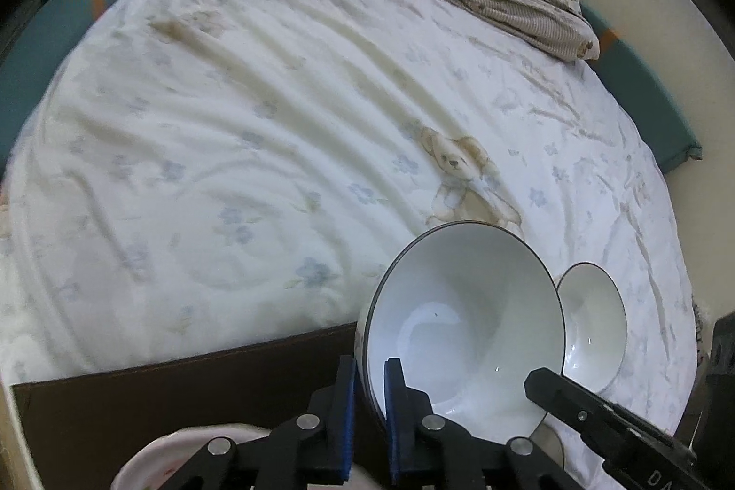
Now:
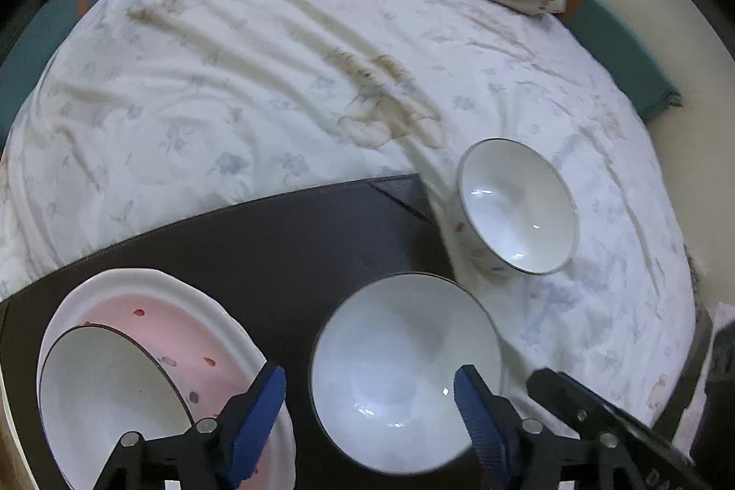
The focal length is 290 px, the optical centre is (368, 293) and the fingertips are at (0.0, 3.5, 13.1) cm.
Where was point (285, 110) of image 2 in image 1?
[371, 203]
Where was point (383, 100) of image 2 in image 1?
[468, 196]
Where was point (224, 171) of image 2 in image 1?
[310, 284]
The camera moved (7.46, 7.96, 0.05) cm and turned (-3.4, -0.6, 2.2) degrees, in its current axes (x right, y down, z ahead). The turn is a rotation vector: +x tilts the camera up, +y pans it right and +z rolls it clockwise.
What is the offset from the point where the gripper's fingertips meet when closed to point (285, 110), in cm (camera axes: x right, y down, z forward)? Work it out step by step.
Match in image 1: (371, 203)
Lens distortion: too large to triangulate
Depth by eye ≈ 21.3 cm
Right of the camera ≈ -7.3 cm
Down from the camera ≈ -16.3 cm
From the fingertips = (right, down, depth) - fingertips = (-7.3, -16.3, 21.3) - (0.0, 3.5, 13.1) = (-7.3, -19.8, 8.2) cm
Would the fingertips close on that exact spot? no
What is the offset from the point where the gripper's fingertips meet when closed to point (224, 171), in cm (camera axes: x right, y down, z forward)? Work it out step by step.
Match in image 1: (310, 284)
Lens distortion: too large to triangulate
Depth by eye ≈ 19.3 cm
Right of the camera ≈ -11.3 cm
Down from the camera ≈ -9.6 cm
From the fingertips = (right, down, depth) - fingertips = (-11.3, -9.6, 19.3) - (0.0, 3.5, 13.1) = (-11.3, -13.1, 6.2) cm
Would the fingertips close on that exact spot? no
